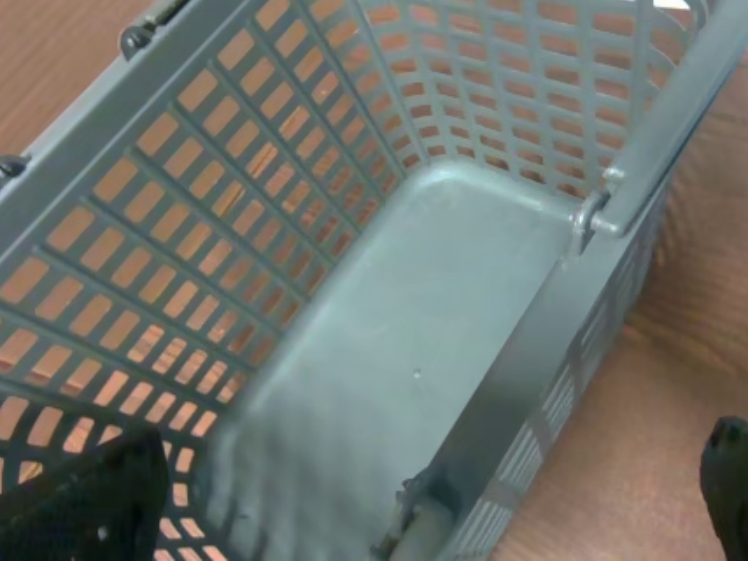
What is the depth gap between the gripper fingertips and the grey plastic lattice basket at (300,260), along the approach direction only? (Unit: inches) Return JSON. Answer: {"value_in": 13.1}
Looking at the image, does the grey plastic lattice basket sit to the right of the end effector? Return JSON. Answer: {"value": false}
